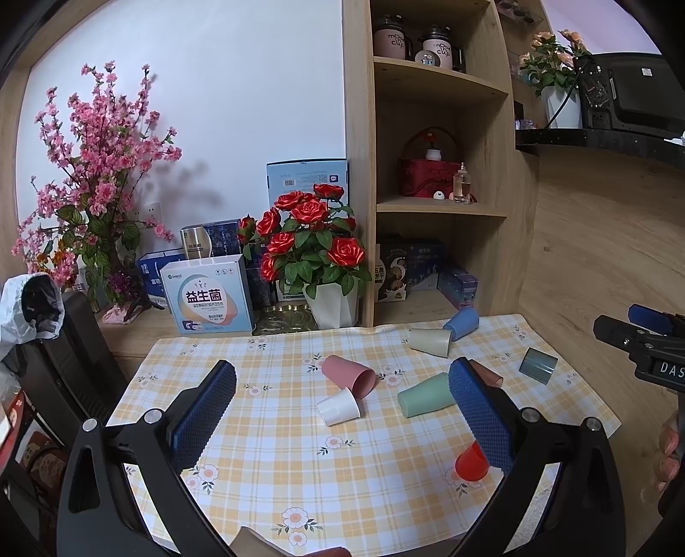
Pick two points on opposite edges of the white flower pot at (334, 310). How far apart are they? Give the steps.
Actual span ~ 13.1 cm
Opposite edges: (311, 309), (358, 302)
Span in the image = sqrt((358 - 311)**2 + (309 - 302)**2) = 48 px
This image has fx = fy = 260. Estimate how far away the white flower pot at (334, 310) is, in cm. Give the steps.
Depth = focal length * actual span / span in the image = 260 * 13.1 / 48 = 71.0 cm
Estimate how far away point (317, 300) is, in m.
0.704
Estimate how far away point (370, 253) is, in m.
0.648
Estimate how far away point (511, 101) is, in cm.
50.0
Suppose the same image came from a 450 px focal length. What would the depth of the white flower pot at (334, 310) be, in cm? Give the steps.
Depth = focal length * actual span / span in the image = 450 * 13.1 / 48 = 122.8 cm
